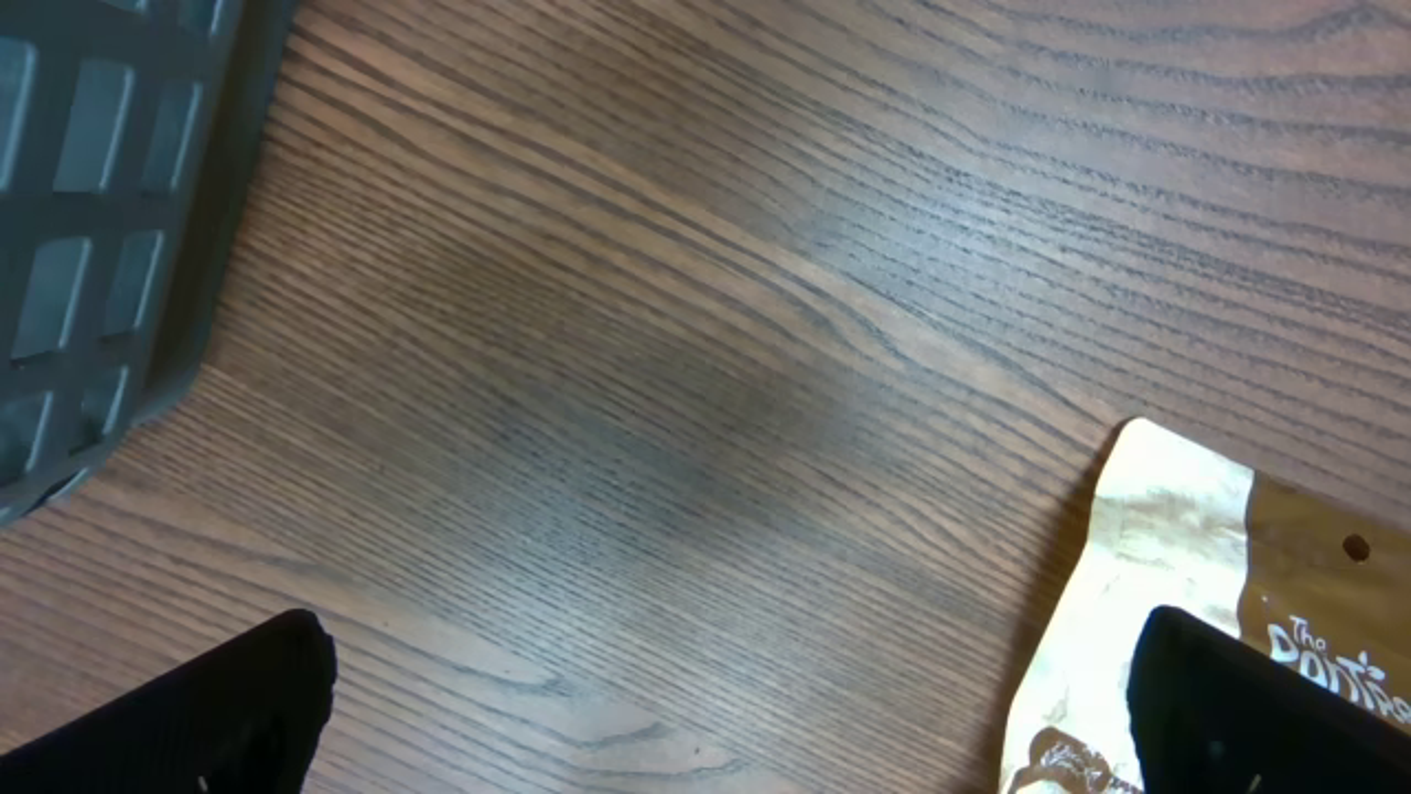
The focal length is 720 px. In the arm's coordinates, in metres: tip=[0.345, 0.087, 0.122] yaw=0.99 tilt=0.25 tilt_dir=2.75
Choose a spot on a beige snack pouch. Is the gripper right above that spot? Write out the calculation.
Beige snack pouch: pixel (1218, 543)
Going straight down, the gripper lands at: (726, 420)
Error right in the image ≈ 0.155 m
Error up in the image ≈ -0.036 m
Image right, in the arm's axes = (cos(yaw), sin(yaw)) = (cos(0.99), sin(0.99)) = (0.549, 0.836)
Image up, in the arm's axes = (-sin(yaw), cos(yaw)) = (-0.836, 0.549)
Move = error right · image right + error up · image up = 0.155 · (0.549, 0.836) + (-0.036) · (-0.836, 0.549) = (0.115, 0.110) m
Goal = tip + move = (0.345, 0.087) + (0.115, 0.110) = (0.460, 0.197) m
Length of the move = √(0.115² + 0.110²) = 0.159 m
Lined up (within 0.02 m)? 0.159 ≥ 0.02, so no
